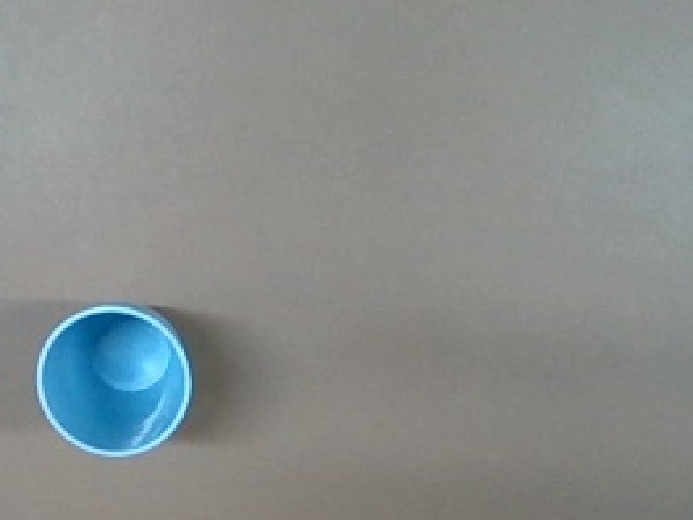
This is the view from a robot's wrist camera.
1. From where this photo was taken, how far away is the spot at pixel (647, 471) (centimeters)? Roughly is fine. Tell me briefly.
About 66 centimeters from the camera.
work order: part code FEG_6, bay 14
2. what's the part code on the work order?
the part code is FEG_6.
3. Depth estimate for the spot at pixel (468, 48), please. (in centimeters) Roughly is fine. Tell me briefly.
About 63 centimeters.
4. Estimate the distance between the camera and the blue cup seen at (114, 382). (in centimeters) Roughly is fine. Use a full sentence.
The camera is 61 centimeters from the blue cup seen at (114, 382).
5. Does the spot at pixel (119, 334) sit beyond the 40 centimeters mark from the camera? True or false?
True
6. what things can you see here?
just a blue cup on a plain grey-brown surface.
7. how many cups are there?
there is one cup.
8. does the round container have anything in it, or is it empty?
it looks empty.
